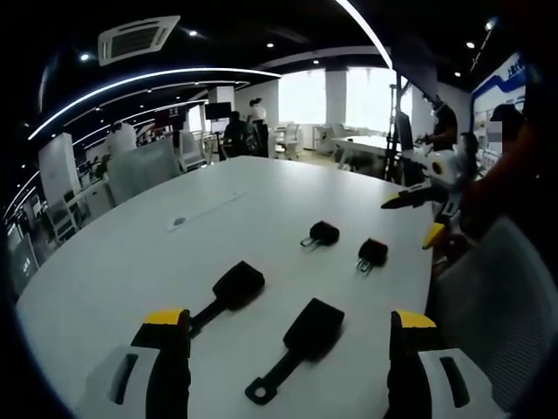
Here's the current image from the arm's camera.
How far away does the spot at column 221, row 76 sit from the point where this was shot? -> ~382.3cm
Which is further off, the spot at column 396, row 291 or the spot at column 309, row 219? -> The spot at column 309, row 219
camera to the spot at column 283, row 304 distance pls -> ~25.4cm
the depth at the spot at column 237, row 124? -> ~276.9cm
Where along the depth axis is the spot at column 241, row 183, counting from the camera? -> ~67.7cm
Find the distance between the spot at column 428, row 290 and the camera. -> ~24.1cm
What is the distance between the spot at column 241, row 183 and the spot at column 283, row 304, measured point to point? -> ~52.9cm
How far are the spot at column 396, row 291 and the spot at column 221, row 76 from each other? -> ~599.1cm
